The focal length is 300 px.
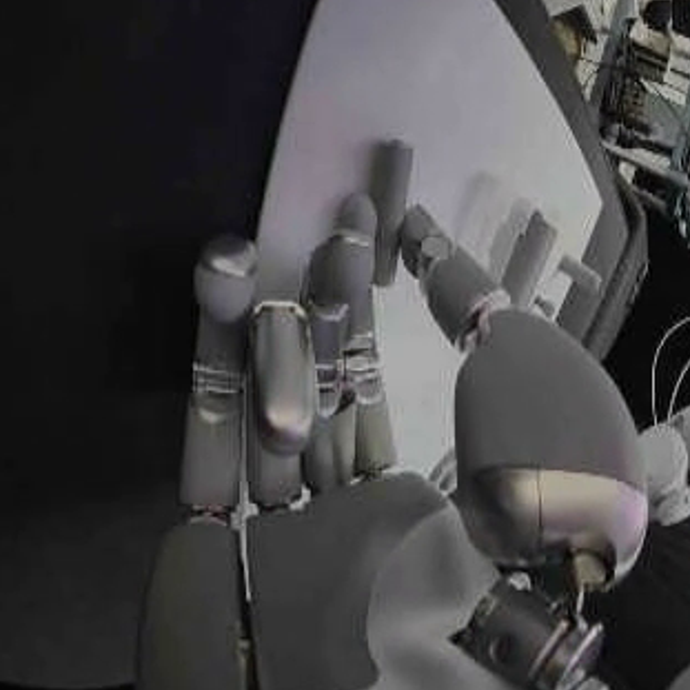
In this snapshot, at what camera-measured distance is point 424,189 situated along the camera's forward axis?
0.124 m

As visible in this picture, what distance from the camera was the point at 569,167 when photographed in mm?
176

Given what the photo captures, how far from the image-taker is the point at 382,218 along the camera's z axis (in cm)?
11.6

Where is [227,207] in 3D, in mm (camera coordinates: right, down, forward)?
(-43, -38, 98)

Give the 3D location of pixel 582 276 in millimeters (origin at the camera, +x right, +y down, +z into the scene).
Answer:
(213, -46, 209)

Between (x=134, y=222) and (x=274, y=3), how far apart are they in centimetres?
7.3

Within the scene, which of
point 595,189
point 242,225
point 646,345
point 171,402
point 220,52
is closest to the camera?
point 220,52

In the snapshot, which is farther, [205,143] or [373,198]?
[373,198]

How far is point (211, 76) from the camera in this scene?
0.074 meters

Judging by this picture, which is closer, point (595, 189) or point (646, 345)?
point (595, 189)

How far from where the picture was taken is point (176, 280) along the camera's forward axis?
10.1cm

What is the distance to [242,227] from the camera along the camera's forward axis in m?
0.103

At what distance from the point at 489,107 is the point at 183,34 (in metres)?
0.136

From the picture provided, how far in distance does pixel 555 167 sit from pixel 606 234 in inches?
12.10

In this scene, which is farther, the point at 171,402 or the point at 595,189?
the point at 595,189

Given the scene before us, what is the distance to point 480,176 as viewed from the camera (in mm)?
135

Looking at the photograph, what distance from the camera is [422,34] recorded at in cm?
8.7

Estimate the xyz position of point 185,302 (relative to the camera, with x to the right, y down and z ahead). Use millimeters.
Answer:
(-62, -11, 107)

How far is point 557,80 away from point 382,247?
16.6 cm

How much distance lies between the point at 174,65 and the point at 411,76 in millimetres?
86

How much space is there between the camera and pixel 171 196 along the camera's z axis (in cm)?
8.7

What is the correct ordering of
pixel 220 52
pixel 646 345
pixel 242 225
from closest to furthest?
1. pixel 220 52
2. pixel 242 225
3. pixel 646 345
